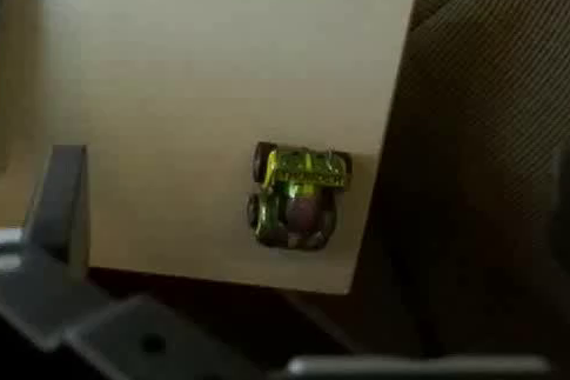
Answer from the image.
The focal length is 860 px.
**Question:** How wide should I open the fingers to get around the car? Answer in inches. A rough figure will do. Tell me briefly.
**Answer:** Somewhere near 2 inches.

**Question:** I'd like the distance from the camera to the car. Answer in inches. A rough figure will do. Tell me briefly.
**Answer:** About 24 inches from the camera.

